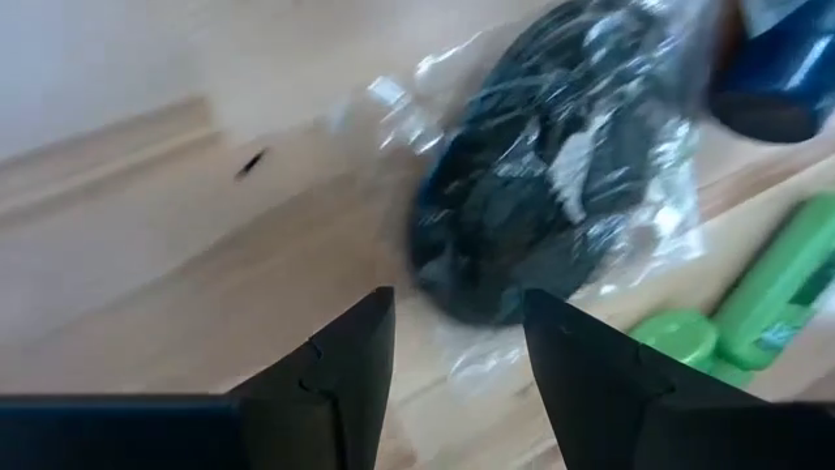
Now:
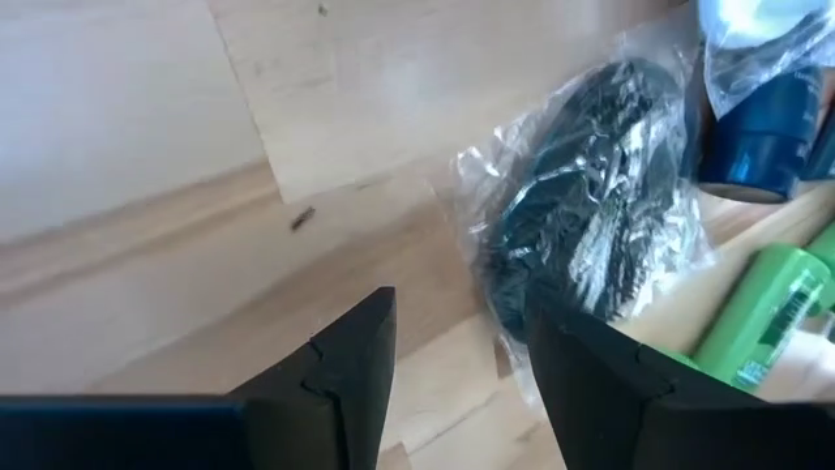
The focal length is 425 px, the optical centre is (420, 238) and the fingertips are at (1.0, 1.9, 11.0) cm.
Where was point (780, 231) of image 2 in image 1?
[831, 179]
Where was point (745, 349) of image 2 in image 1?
[772, 309]
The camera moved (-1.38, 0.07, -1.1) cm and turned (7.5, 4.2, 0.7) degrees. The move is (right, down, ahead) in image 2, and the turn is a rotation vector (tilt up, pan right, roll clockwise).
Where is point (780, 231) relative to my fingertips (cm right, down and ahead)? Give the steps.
Match in image 1: (831, 179)
Lens distortion: small
Without the rotation = (831, 179) rotated by (-7.5, -4.2, -0.7) degrees = (771, 233)
Shift in x = 771 - 780 = -9 px, too small to triangulate
Depth by eye ≈ 21.3 cm
Right of the camera ≈ 18.4 cm
Down from the camera ≈ -0.3 cm
From the fingertips = (right, down, depth) - fingertips = (18.4, -0.3, 21.3) - (1.0, 1.9, 11.0) = (17.4, -2.2, 10.3) cm
Is that point where the fingertips would close? no
